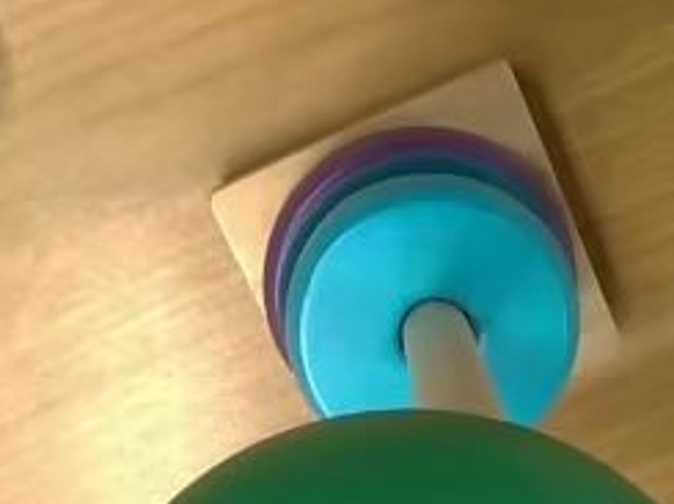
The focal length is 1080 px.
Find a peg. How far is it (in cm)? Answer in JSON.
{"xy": [444, 364], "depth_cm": 19.2}
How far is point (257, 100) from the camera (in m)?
0.29
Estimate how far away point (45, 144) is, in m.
0.29
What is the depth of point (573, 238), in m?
0.27
